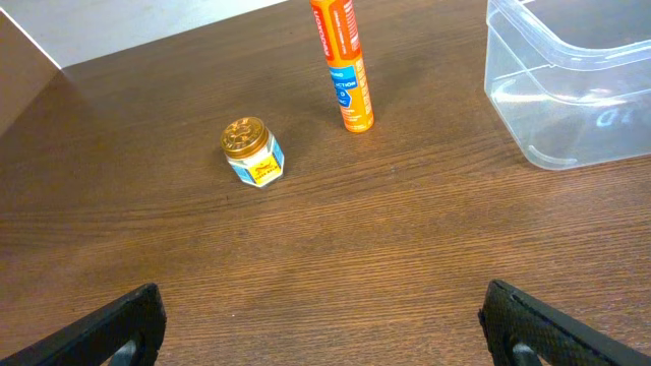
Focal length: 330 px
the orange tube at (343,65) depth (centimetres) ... 25.3
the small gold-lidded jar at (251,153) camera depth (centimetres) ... 26.3
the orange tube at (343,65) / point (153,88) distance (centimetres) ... 34.5
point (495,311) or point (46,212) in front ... point (495,311)
